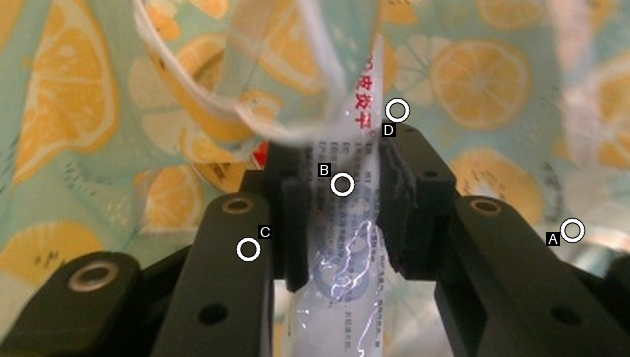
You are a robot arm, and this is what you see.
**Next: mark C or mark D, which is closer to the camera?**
mark C

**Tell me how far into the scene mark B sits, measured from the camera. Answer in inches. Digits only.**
4.0

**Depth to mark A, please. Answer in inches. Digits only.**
6.8

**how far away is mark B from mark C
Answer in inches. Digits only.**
1.7

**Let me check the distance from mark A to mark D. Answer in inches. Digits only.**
3.9

